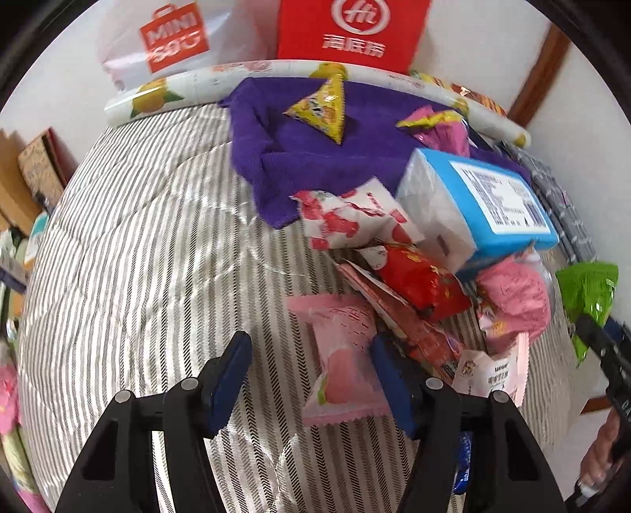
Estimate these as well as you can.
Along the viewing direction, how far away is the red packet at pixel [418, 276] (m)? Just the number.
0.118
Say which is more distant from the camera: the spot at pixel [302, 264] or the spot at pixel [254, 330].
spot at pixel [302, 264]
please estimate depth for the crumpled pink wrapper at pixel [517, 296]
In m, please. Just the number.
0.104
Measure the crumpled pink wrapper at pixel [517, 296] to the spot at pixel [302, 264], straight line. In m, please. Just the number.
0.138
which of the spot at pixel [472, 116] and the pink peach-print packet at pixel [347, 367] does the camera see from farther away
spot at pixel [472, 116]
Camera distance of the spot at pixel [515, 300] (m)? Just the number.
0.105
Give the depth of the spot at pixel [207, 225] relative to the camera. In m, please. Just the number.
0.162
How far off is the spot at pixel [311, 214] from whoever took this picture (m)? Just the number.
0.141
